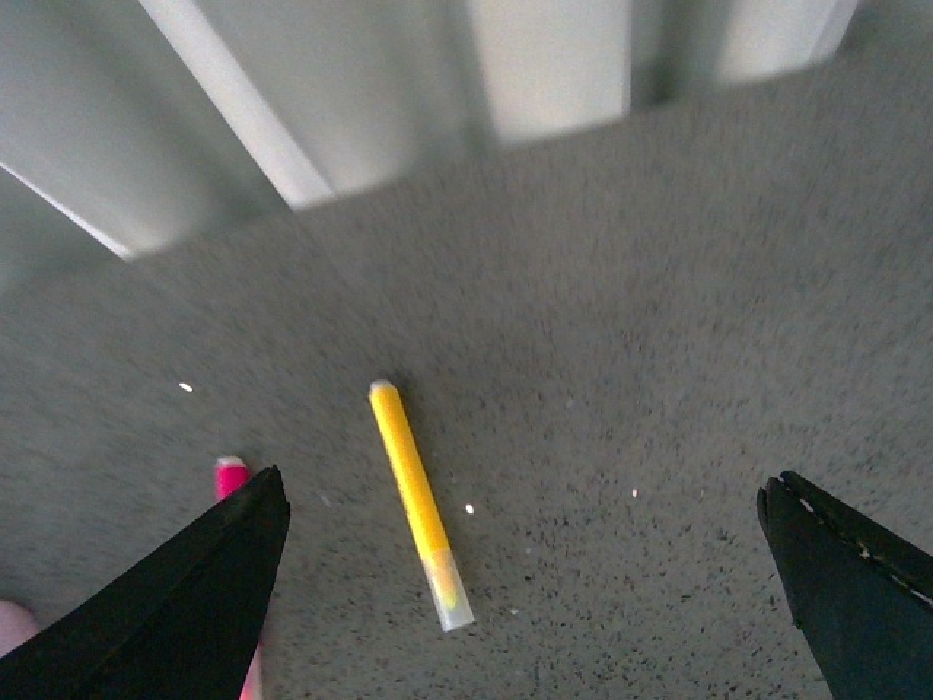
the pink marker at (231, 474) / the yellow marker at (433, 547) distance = 0.13 m
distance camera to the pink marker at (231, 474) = 0.33 m
